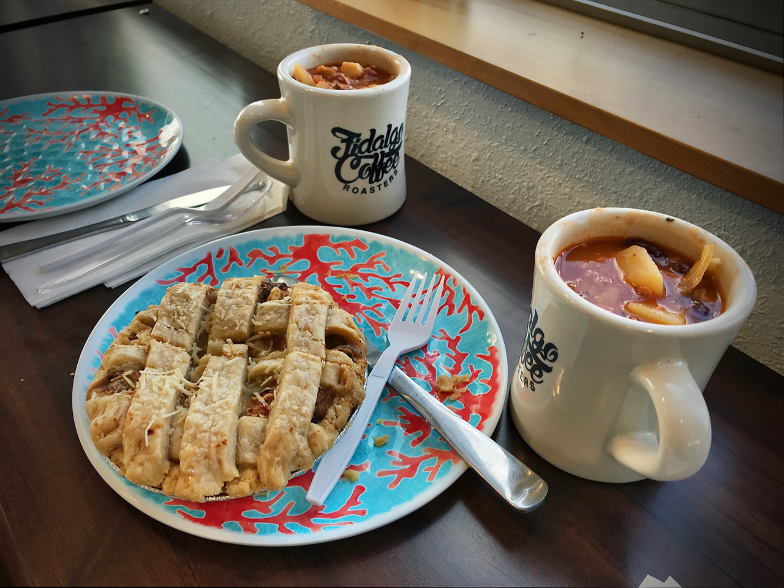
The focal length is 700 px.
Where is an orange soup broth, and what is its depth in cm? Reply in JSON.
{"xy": [616, 293], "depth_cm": 27.9}
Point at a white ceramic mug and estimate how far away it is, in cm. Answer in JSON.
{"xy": [621, 361], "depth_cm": 26.0}
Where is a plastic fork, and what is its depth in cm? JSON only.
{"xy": [400, 344], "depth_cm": 35.9}
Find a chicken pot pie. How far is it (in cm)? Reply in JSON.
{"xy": [226, 386], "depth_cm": 30.8}
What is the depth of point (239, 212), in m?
0.47
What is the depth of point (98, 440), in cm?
29.6
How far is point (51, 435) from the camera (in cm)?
32.9
